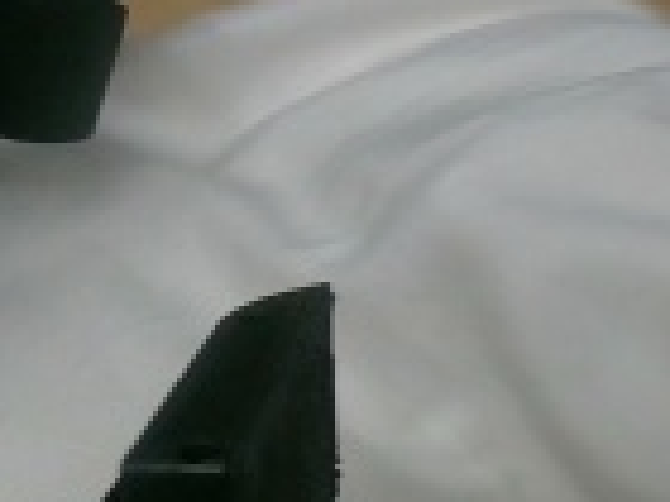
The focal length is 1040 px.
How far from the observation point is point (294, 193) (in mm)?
302

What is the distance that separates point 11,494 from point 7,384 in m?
0.032

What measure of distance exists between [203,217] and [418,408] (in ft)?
0.288

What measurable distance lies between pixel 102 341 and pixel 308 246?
0.060m

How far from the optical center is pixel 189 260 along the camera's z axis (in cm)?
28.4

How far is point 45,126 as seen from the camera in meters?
0.219

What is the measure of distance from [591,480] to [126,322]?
0.122 meters

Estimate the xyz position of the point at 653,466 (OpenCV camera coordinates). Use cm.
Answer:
(7.1, 4.8, 22.3)

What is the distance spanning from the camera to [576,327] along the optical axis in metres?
0.250

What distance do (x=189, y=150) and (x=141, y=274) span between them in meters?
0.051

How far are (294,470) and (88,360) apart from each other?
18.5 centimetres

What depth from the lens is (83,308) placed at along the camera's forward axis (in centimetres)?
27.4

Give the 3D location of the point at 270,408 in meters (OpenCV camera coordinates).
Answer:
(-0.005, 0.012, 0.080)

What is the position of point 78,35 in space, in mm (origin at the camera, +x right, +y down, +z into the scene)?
(-48, -40, 208)

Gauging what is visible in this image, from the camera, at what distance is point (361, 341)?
0.862ft

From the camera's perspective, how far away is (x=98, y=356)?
263mm

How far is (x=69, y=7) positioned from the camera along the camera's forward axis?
205 millimetres

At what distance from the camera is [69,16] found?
8.08 inches
